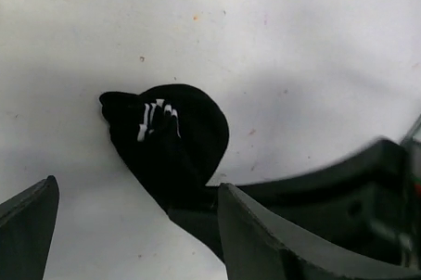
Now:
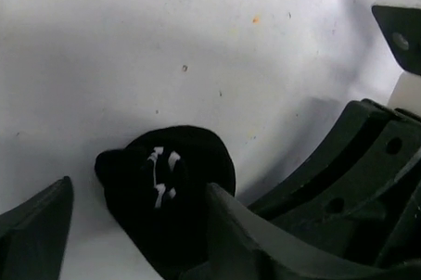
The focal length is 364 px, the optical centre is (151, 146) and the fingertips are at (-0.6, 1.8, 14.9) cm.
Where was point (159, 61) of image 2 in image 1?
[120, 55]
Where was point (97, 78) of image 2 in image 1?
[74, 71]
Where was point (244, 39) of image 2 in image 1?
[188, 34]
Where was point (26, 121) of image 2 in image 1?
[22, 105]
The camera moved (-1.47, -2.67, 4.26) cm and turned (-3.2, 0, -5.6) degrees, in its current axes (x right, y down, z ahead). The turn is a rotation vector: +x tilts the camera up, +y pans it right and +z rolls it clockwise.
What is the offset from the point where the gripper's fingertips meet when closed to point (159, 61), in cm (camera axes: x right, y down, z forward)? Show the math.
Match in image 1: (120, 55)
Lens distortion: small
Without the rotation = (120, 55) rotated by (3.2, 0, 5.6) degrees = (130, 30)
Parallax in y = 30 − 61 = -31 px
Pixels from centre = 30 − 146 = -116 px
Depth = (focal length × move down − pixels from centre × move ahead) / parallax = (364 × (-2.67) − (-116) × 4.26) / (-31) = (-971.88 − (-494.16)) / (-31) = -477.72 / (-31) = 15.4 cm
Right of the camera = (x − centre x) × depth / focal length = (159 − 151) × 15.4 / 364 = 0.3 cm
Down from the camera = (y − centre y) × depth / focal length = (61 − 146) × 15.4 / 364 = -3.6 cm
From the fingertips = (right, down, depth) − fingertips = (0.3, -3.6, 15.4) − (-0.6, 1.8, 14.9) = (0.9, -5.4, 0.5) cm
If I closed now, would that point be between the fingertips? no
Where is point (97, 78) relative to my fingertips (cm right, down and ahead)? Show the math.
Match in image 1: (74, 71)
Lens distortion: small
Without the rotation = (74, 71) rotated by (3.2, 0, 5.6) degrees = (82, 42)
Parallax in y = 42 − 78 = -36 px
Pixels from centre = 42 − 146 = -104 px
Depth = (focal length × move down − pixels from centre × move ahead) / parallax = (364 × (-2.67) − (-104) × 4.26) / (-36) = (-971.88 − (-443.04)) / (-36) = -528.84 / (-36) = 14.7 cm
Right of the camera = (x − centre x) × depth / focal length = (97 − 151) × 14.7 / 364 = -2.2 cm
Down from the camera = (y − centre y) × depth / focal length = (78 − 146) × 14.7 / 364 = -2.7 cm
From the fingertips = (right, down, depth) − fingertips = (-2.2, -2.7, 14.7) − (-0.6, 1.8, 14.9) = (-1.6, -4.5, -0.2) cm
If I closed now, would that point be between the fingertips? no
